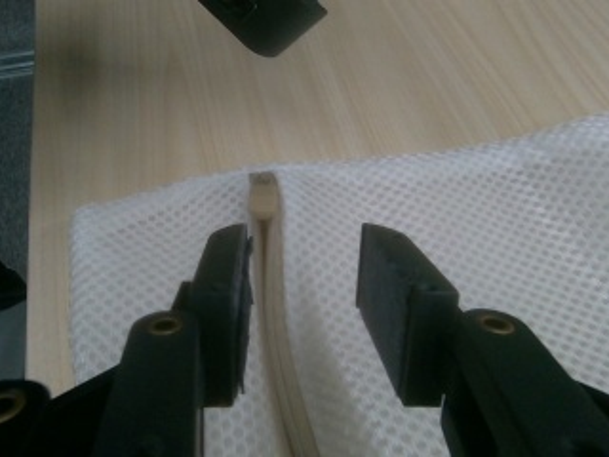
### Can you tell how far the beige zip at (267, 277) is from the camera? Answer in a sentence.
The photo places the beige zip at (267, 277) at a depth of 15.1 centimetres.

### Can you tell how far the point at (360, 198) is from the camera? Answer in a sentence.
From the viewpoint of this photo, the point at (360, 198) is 17.3 centimetres away.

### Is the point at (290, 210) farther from the camera than the point at (160, 35), or is it the other way around? Answer in a sentence.
From the camera's viewpoint, the farther of the point at (290, 210) and the point at (160, 35) is the point at (160, 35).

### Tell me the distance from the viewpoint to the point at (484, 269). Answer in a sentence.
The distance between the camera and the point at (484, 269) comes out to 16.1 centimetres.

### So is the point at (547, 111) further from the camera than 50 centimetres, would you say? Reply YES or NO.
NO

